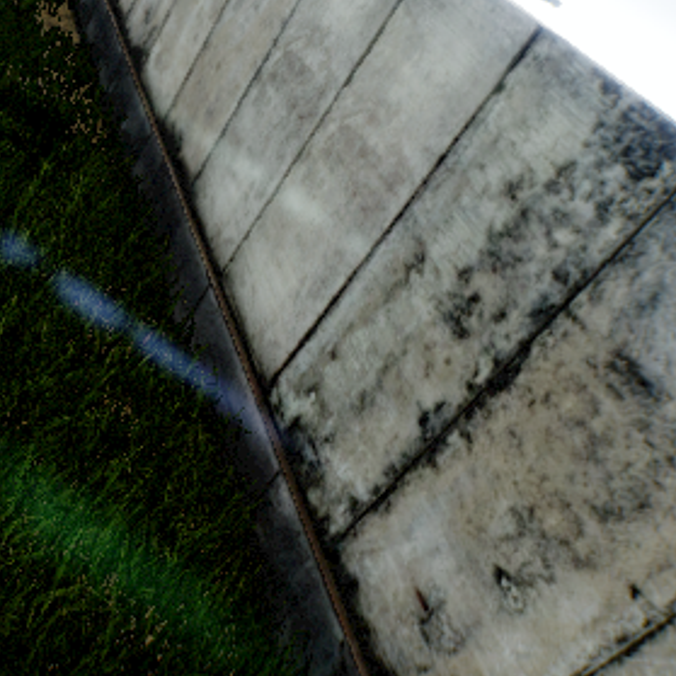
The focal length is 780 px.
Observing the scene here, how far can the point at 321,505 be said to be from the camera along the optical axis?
492 centimetres

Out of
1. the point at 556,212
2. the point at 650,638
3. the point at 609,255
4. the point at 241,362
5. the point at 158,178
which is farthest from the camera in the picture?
the point at 158,178

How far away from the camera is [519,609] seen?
3.80 metres

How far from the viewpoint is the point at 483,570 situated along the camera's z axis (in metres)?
3.98

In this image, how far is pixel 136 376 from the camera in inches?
228

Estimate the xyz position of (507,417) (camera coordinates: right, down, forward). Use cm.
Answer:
(78, 36, 399)

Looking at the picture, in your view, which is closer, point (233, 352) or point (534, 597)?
point (534, 597)

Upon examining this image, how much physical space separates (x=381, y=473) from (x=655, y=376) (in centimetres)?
163

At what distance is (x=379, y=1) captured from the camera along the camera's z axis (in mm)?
5255

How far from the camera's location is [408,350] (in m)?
4.55

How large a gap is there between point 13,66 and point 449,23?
5.69 m

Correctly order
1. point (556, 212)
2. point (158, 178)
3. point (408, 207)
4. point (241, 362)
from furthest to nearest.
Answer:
point (158, 178), point (241, 362), point (408, 207), point (556, 212)

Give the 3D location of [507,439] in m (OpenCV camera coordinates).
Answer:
(0.77, 0.46, 3.97)

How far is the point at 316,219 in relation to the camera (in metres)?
5.41

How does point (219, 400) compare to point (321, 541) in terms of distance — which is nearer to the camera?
point (321, 541)

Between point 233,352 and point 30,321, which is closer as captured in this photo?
point 30,321

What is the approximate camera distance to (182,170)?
7.16 m

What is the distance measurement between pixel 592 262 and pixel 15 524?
3177 millimetres

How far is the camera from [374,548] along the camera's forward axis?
14.8 feet

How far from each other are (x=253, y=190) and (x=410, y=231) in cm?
189

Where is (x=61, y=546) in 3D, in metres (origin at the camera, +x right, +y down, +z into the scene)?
(-1.56, 1.16, 4.31)

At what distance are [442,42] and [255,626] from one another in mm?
3699

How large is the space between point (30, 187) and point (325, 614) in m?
4.25
